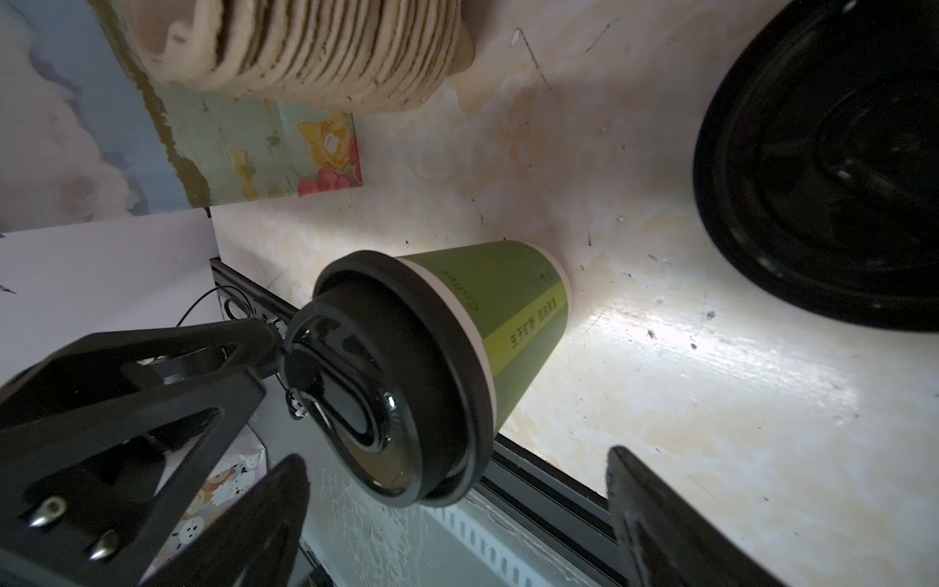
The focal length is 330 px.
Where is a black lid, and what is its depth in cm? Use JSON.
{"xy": [383, 375], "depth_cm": 9.7}
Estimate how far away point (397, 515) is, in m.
0.378
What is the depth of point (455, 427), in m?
0.100
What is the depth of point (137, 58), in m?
0.170
